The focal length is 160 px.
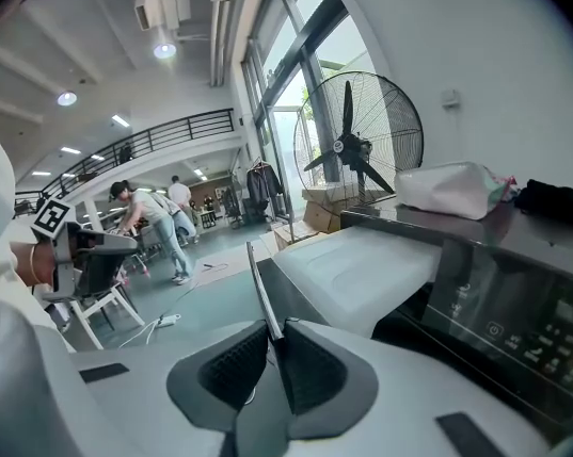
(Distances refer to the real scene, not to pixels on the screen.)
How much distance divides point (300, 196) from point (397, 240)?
3.336 m

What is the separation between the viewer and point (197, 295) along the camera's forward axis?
1.543 m

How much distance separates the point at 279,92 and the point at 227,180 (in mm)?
3662

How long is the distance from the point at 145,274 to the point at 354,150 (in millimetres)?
3624

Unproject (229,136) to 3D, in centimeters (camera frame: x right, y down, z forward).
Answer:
(-174.2, -291.6, 456.9)

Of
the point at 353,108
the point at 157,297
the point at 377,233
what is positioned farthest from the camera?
the point at 157,297

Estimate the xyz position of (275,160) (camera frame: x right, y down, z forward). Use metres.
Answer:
(-0.217, -1.452, 3.294)

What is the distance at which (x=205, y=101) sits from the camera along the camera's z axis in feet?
13.799

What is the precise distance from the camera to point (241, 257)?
2366mm

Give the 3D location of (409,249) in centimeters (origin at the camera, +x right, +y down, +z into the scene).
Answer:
(16.8, 2.7, 19.0)

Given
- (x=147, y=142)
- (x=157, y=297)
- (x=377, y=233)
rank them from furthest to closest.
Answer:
(x=147, y=142)
(x=157, y=297)
(x=377, y=233)

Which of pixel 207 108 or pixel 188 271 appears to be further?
pixel 207 108

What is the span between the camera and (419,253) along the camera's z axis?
0.178 metres

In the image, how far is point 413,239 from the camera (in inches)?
7.70

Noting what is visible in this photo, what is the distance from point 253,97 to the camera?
363.6 cm

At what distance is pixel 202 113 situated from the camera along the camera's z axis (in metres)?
4.226

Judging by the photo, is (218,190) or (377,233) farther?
(218,190)

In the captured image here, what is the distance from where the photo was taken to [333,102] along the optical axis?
1.507 m

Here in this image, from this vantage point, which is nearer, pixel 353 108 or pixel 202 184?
pixel 353 108

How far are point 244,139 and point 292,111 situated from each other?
1.766m

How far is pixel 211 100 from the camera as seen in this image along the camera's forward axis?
4.290 m

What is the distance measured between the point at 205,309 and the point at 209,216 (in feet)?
13.944

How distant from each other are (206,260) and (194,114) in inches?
188.24
